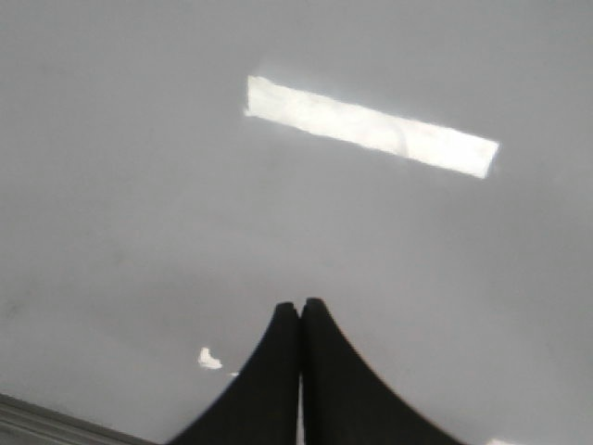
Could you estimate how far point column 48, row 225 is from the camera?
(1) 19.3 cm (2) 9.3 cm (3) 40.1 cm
(1)

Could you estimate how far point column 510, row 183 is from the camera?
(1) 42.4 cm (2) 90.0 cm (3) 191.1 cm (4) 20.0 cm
(4)

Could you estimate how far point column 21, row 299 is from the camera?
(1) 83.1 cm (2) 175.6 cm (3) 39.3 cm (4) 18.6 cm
(4)

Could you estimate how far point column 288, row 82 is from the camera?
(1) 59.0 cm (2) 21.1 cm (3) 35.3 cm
(2)

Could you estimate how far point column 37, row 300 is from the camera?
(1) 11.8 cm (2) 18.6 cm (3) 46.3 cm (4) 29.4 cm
(2)

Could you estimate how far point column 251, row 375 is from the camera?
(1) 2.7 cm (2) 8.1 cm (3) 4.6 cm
(2)

